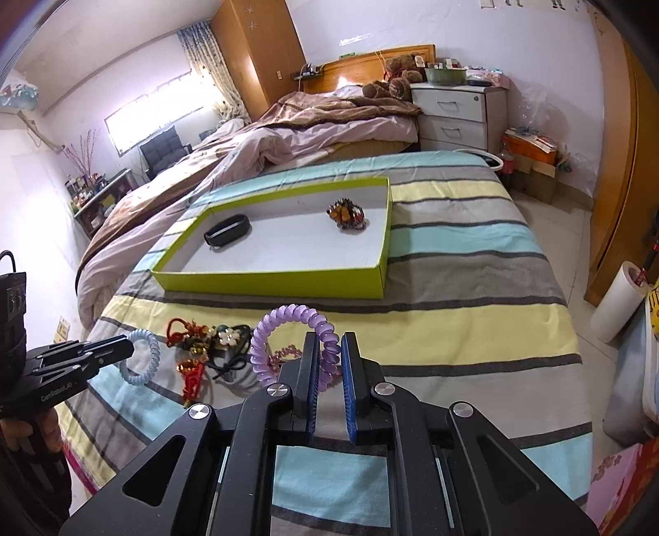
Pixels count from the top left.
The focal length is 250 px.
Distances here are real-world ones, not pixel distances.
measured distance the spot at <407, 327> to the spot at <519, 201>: 1.340 metres
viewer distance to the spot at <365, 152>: 1.034 metres
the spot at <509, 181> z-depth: 1.061 metres
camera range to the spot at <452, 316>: 0.164 metres
